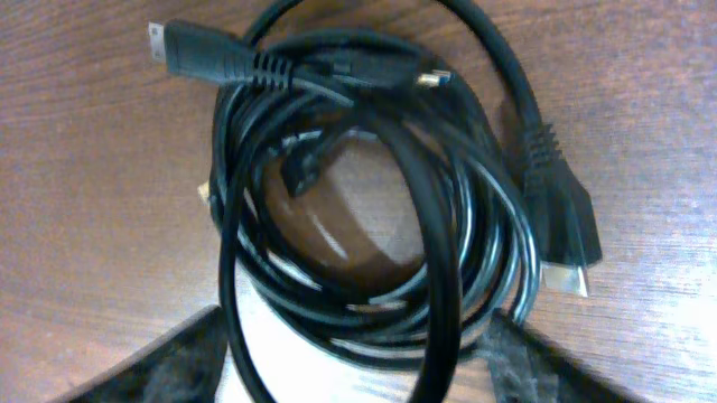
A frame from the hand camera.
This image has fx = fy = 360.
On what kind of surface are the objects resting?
A brown wood-grain surface

Judging by depth only, is the larger gold-tipped plug @ (566, 242) nearer to the viewer than point (322, 317)? Answer yes or no.
yes

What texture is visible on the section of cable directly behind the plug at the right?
It has a ribbed texture.

Tell me how far into the scene point (291, 49) sits, measured from the camera. Give it in metres. Answer in a sentence.
From the viewpoint of this photo, point (291, 49) is 0.114 m away.

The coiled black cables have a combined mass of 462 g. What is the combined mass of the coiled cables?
The combined mass of the coiled cables is 462 g.

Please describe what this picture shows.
The picture shows coiled black cables with metal-tipped plugs lying on a brown wood-grain surface, with blurred dark shapes at the lower edge.

